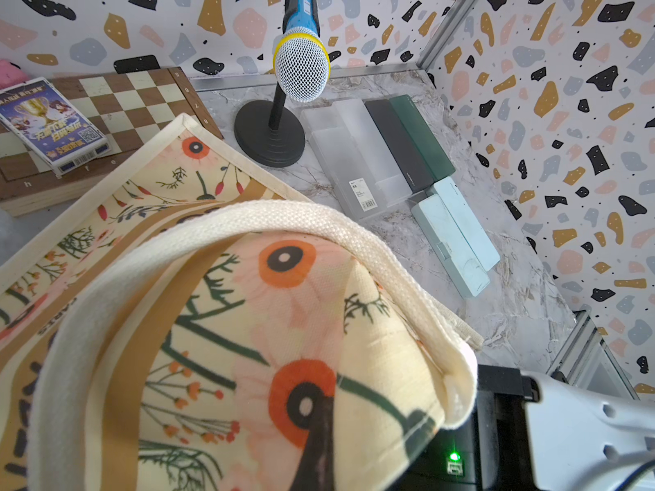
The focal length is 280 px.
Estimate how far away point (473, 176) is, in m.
0.67
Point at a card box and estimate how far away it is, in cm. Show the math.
Pixel: (46, 124)
Edge pixels: (26, 146), (69, 101)
Size in the image = sqrt((69 - 26)^2 + (146 - 101)^2) = 62 px
True size ≈ 6.2 cm
Depth = focal length * true size / size in the image = 280 * 6.2 / 62 = 28.0 cm
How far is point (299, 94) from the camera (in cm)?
26.3
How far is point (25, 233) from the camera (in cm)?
29.1
